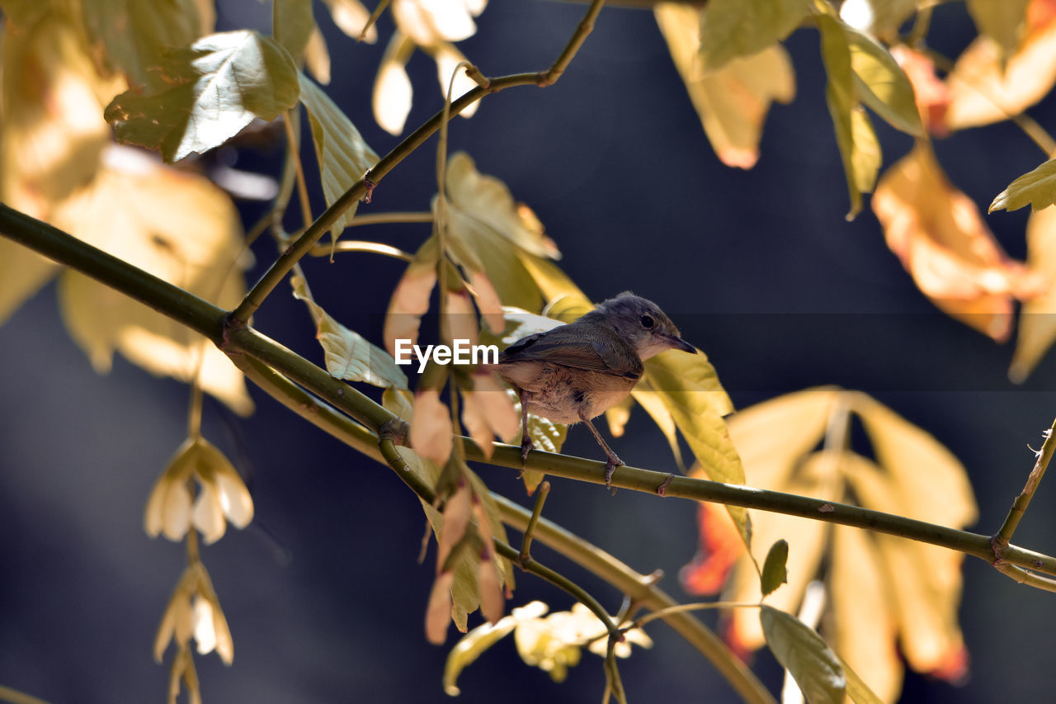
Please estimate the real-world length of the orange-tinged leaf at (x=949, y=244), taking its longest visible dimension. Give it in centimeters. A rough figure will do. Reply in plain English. Measured end to end, the orange-tinged leaf at (x=949, y=244) is approximately 11 cm.
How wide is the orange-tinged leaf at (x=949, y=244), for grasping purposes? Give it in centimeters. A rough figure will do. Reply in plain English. The width across the orange-tinged leaf at (x=949, y=244) works out to 5 cm.
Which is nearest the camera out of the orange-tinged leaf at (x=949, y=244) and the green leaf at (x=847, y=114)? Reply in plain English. In the comparison between the orange-tinged leaf at (x=949, y=244) and the green leaf at (x=847, y=114), the closer to the camera is the green leaf.
